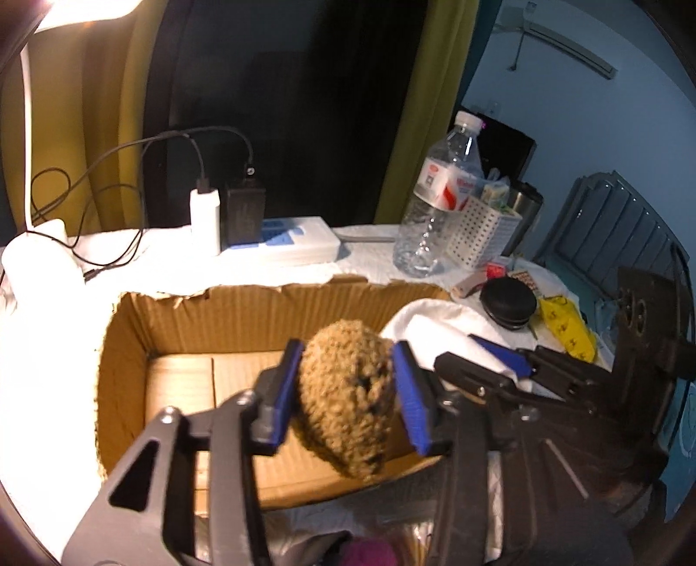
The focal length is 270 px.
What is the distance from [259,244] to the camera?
283 mm

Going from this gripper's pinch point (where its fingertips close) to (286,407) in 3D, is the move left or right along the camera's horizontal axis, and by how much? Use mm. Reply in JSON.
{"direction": "left", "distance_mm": 20}

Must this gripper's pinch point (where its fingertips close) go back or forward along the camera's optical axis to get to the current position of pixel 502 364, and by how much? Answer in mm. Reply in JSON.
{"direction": "forward", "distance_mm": 23}

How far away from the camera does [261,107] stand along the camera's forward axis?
0.54 metres

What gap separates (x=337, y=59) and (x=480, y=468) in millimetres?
833

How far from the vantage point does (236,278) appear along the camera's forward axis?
26.1cm

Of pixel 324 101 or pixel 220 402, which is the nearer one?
pixel 220 402

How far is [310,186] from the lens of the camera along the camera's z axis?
0.80 m

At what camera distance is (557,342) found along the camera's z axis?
321mm

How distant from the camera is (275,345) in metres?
0.21

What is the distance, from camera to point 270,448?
0.213ft

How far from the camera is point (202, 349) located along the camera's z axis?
183mm

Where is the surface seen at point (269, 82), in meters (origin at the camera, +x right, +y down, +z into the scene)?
(-0.189, -0.490, 0.504)

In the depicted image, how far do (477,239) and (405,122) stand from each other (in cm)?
59.4

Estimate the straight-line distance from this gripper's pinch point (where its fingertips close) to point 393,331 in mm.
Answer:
88

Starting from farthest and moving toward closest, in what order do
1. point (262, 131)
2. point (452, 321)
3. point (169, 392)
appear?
1. point (262, 131)
2. point (452, 321)
3. point (169, 392)

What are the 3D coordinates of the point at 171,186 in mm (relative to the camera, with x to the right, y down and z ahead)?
(-431, -236, 528)

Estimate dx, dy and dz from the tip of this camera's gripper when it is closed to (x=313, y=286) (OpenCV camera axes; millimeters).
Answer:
(-23, -31, 57)

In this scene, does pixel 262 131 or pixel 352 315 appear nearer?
pixel 352 315

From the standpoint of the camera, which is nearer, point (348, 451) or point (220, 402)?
point (348, 451)

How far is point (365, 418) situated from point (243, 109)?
0.69 metres

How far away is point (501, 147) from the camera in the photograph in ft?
4.47

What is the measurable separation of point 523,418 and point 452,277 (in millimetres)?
341

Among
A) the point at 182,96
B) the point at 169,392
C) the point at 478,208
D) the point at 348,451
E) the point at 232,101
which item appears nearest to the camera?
the point at 348,451

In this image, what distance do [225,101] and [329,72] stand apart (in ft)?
0.96

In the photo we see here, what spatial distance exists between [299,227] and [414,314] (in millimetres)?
194

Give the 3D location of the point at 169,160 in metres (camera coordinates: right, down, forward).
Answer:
(-0.418, -0.288, 0.483)
